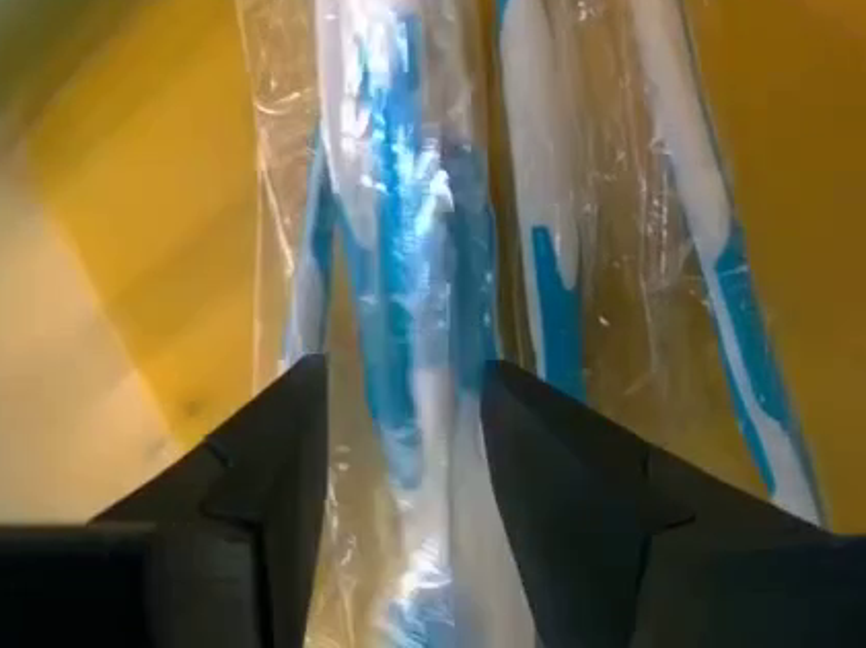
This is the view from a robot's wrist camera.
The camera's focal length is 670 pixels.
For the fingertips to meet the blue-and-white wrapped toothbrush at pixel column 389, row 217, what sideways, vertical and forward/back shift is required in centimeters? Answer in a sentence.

From the current fingertip position, the blue-and-white wrapped toothbrush at pixel column 389, row 217 is reached by moving 0.2 centimeters to the left, 2.6 centimeters up and 1.7 centimeters forward.

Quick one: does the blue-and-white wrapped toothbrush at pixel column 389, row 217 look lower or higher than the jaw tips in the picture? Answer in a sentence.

In the picture, the blue-and-white wrapped toothbrush at pixel column 389, row 217 appears higher than the jaw tips.

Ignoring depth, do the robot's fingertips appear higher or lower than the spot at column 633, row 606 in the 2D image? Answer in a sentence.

In the 2D image, the robot's fingertips appear higher than the spot at column 633, row 606.

